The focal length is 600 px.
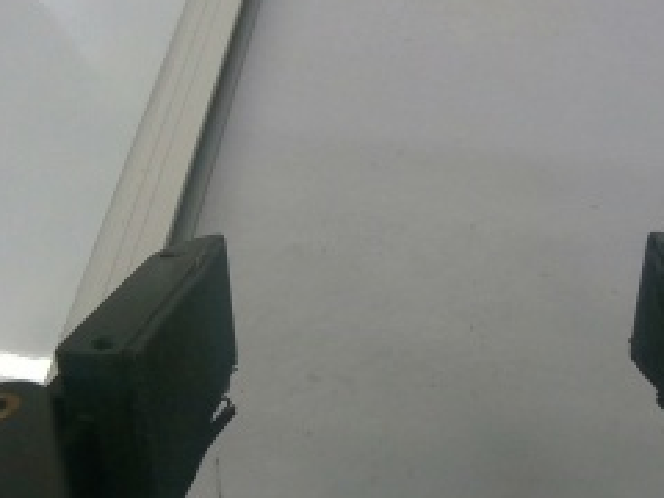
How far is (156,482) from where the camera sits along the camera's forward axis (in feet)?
0.228

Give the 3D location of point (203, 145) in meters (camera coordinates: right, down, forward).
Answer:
(-0.034, -0.027, 0.165)

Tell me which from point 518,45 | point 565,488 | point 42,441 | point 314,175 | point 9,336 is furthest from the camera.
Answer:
point 518,45

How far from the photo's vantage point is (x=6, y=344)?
0.145 metres

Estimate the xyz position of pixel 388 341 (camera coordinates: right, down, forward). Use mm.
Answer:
(14, 22, 140)

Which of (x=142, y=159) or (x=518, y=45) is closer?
(x=142, y=159)

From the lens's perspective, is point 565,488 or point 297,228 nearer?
point 565,488

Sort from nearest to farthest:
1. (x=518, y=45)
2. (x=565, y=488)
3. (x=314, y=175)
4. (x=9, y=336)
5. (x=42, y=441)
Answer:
(x=42, y=441) → (x=565, y=488) → (x=9, y=336) → (x=314, y=175) → (x=518, y=45)

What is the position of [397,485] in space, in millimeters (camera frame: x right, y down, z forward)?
(14, 50, 123)

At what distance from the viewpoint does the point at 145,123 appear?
0.167 metres

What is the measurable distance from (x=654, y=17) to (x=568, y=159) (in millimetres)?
72

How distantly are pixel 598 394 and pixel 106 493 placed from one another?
0.105 m

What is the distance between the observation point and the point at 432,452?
0.413 feet

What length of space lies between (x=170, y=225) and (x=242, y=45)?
0.071 metres

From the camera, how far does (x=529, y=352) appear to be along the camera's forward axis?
13.6cm

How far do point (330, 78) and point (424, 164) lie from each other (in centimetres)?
4.3

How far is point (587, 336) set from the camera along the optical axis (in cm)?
13.7

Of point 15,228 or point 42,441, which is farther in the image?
point 15,228

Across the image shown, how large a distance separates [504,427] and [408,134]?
0.086 metres

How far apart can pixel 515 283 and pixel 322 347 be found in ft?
0.165

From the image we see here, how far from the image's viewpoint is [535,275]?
0.147 metres

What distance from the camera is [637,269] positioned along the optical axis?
14.6cm

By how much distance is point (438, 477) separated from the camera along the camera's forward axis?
123 millimetres
